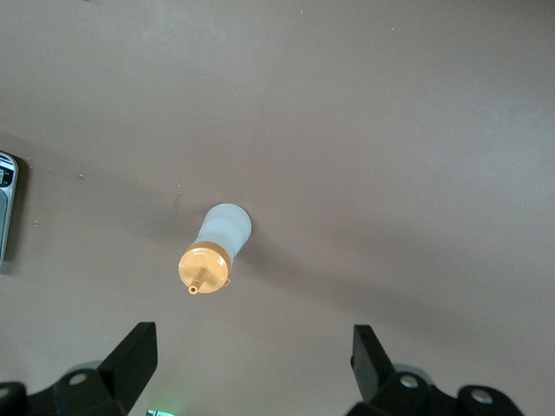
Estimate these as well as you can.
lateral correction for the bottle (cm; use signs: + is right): -6.5
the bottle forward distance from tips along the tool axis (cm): 18.6
